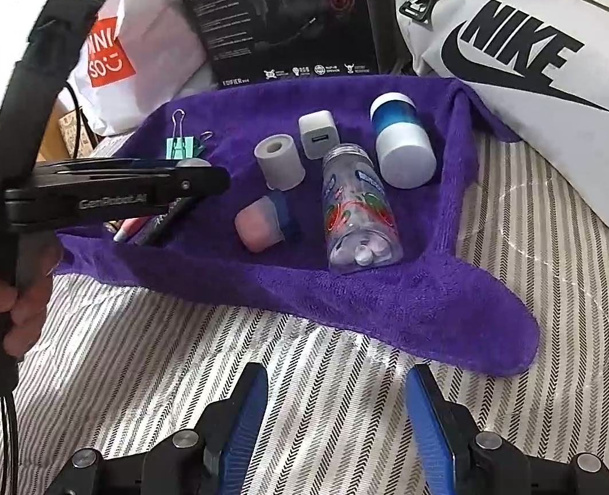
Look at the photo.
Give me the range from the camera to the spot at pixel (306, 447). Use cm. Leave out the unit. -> 14.2
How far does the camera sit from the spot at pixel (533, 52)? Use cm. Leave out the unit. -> 15.5
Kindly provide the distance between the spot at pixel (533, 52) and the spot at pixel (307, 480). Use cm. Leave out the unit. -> 26.3
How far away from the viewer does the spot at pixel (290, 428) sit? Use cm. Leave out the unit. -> 15.1
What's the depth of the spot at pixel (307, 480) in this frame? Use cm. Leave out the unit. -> 13.2
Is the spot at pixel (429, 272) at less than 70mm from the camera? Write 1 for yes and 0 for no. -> 0
